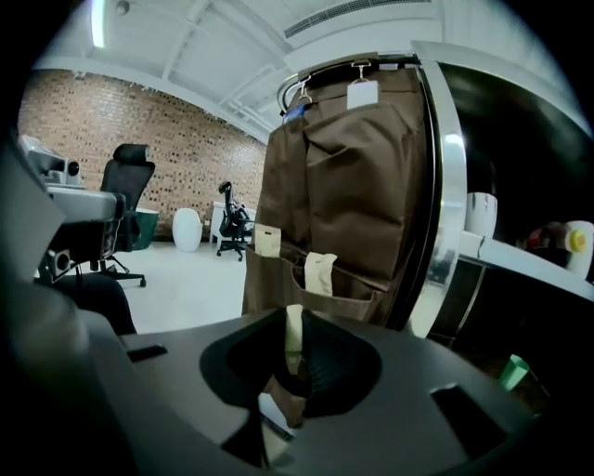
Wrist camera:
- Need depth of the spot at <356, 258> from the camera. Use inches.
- Estimated at 6.0 in.
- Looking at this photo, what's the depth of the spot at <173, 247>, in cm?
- About 179.6 cm from the camera.
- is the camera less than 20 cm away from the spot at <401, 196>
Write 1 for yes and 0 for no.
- 1
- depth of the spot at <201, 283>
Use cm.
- Depth: 120.0 cm.
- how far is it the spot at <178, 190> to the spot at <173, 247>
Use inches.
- Roughly 38.4 in in a straight line.
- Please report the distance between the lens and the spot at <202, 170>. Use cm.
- Estimated at 213.8 cm.
